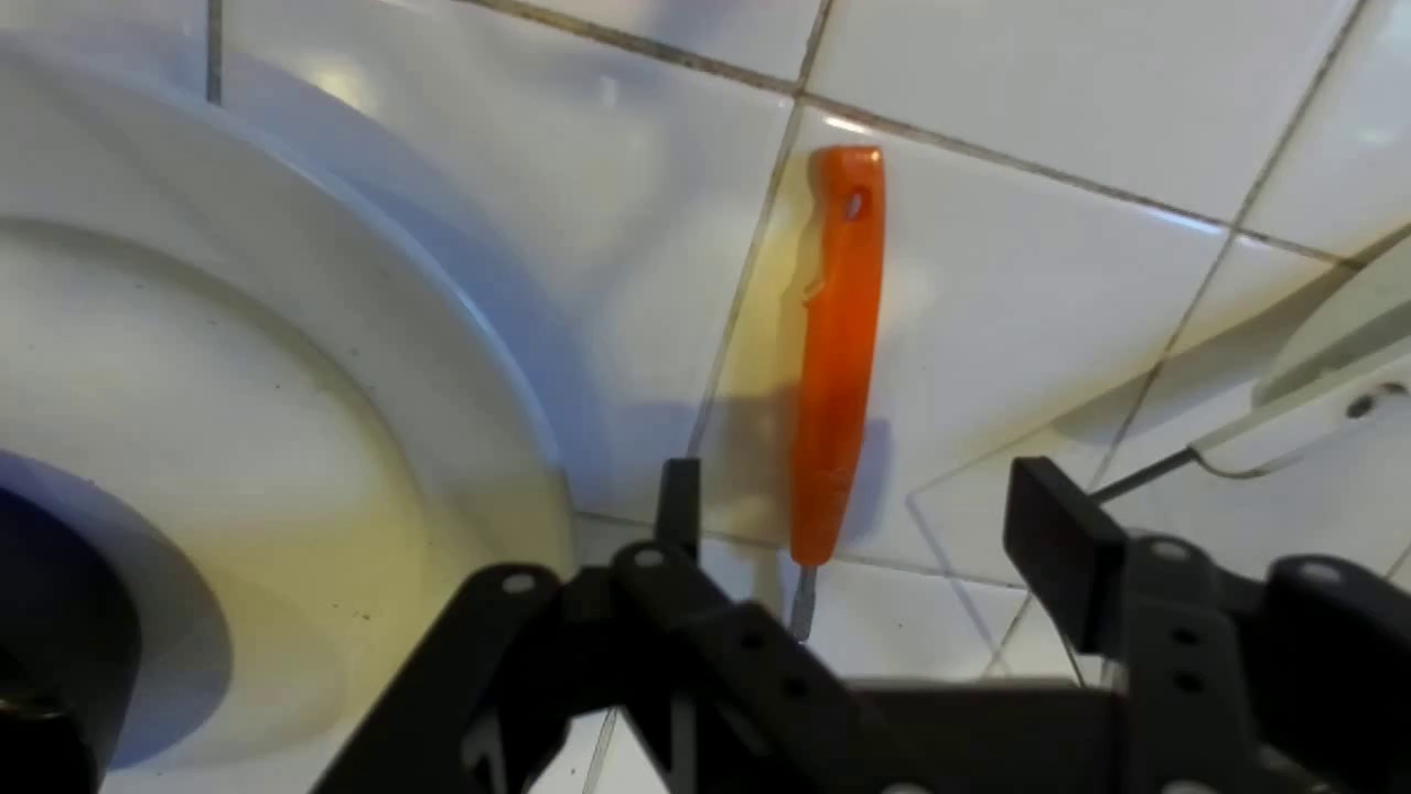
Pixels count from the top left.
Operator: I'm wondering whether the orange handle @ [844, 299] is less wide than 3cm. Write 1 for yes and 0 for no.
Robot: 1
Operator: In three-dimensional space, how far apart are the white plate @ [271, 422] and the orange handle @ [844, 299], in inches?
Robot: Approximately 5.0in
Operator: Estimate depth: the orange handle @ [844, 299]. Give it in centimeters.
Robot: Approximately 17.7cm
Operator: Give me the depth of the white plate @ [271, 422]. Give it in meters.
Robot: Approximately 0.177m
